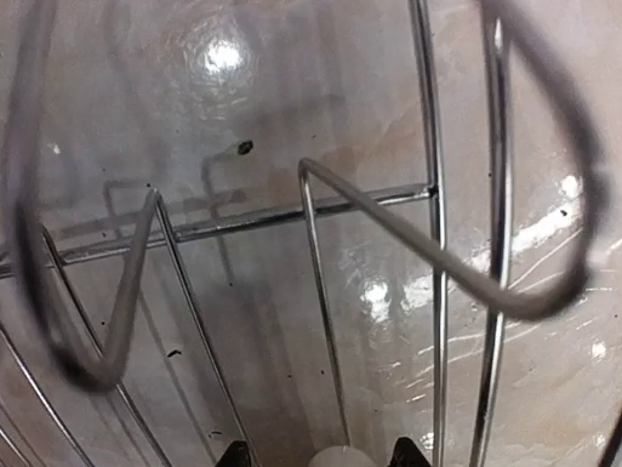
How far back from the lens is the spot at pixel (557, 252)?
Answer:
12.8 cm.
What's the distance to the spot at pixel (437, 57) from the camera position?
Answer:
10.3 cm.
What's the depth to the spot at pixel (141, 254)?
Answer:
11.9 cm.
